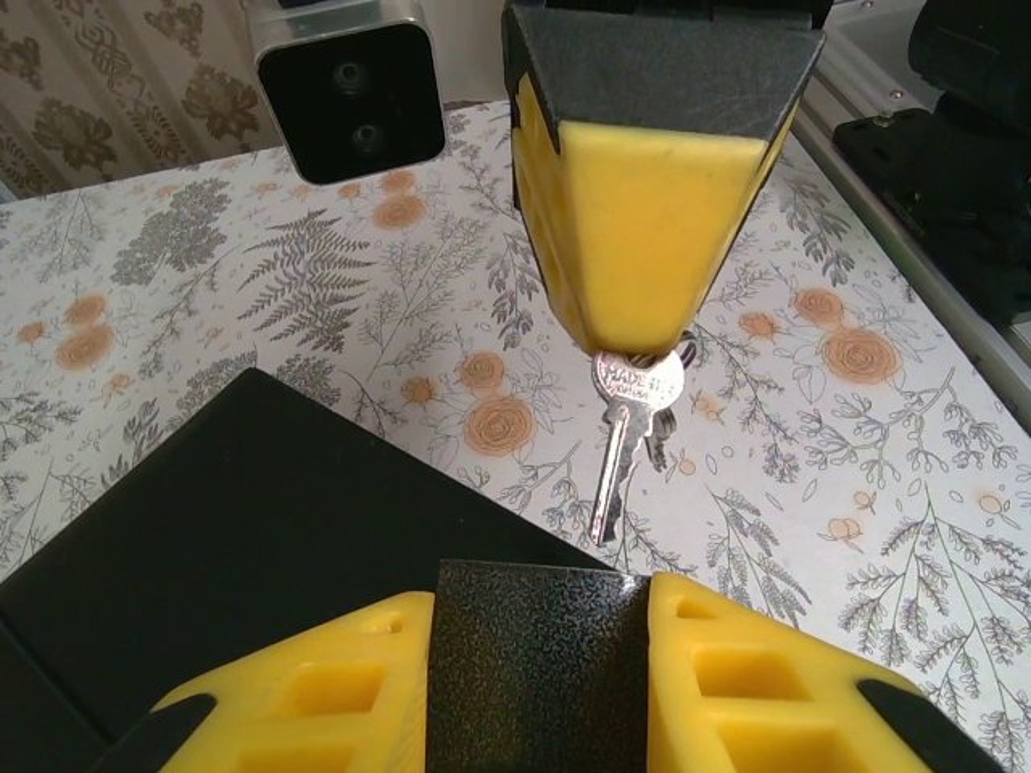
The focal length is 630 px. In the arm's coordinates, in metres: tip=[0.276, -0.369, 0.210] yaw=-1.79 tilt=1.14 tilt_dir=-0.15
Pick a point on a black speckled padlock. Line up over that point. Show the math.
Black speckled padlock: pixel (538, 670)
Spot straight below the gripper: (533, 617)
Error right in the image ~ 0.002 m
Error up in the image ~ -0.009 m
Image right, in the arm's axes = (cos(yaw), sin(yaw)) = (cos(-1.79), sin(-1.79)) = (-0.217, -0.976)
Image up, in the arm's axes = (-sin(yaw), cos(yaw)) = (0.976, -0.217)
Move = error right * image right + error up * image up = 0.002 * (-0.217, -0.976) + (-0.009) * (0.976, -0.217) = (-0.009, 0.000) m
Target = tip + move = (0.276, -0.369) + (-0.009, 0.000) = (0.267, -0.369) m
Distance to move = sqrt((-0.009)**2 + 0.000**2) = 0.009 m
Lined up already (within 0.02 m)? 0.009 < 0.02, so yes
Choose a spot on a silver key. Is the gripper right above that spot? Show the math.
Silver key: pixel (616, 443)
Spot straight below the gripper: (533, 617)
Error right in the image ~ 0.015 m
Error up in the image ~ 0.028 m
Image right, in the arm's axes = (cos(yaw), sin(yaw)) = (cos(-1.79), sin(-1.79)) = (-0.217, -0.976)
Image up, in the arm's axes = (-sin(yaw), cos(yaw)) = (0.976, -0.217)
Move = error right * image right + error up * image up = 0.015 * (-0.217, -0.976) + 0.028 * (0.976, -0.217) = (0.024, -0.021) m
Target = tip + move = (0.276, -0.369) + (0.024, -0.021) = (0.300, -0.390) m
Distance to move = sqrt(0.024**2 + (-0.021)**2) = 0.032 m
Lined up (within 0.02 m)? 0.032 >= 0.02, so no
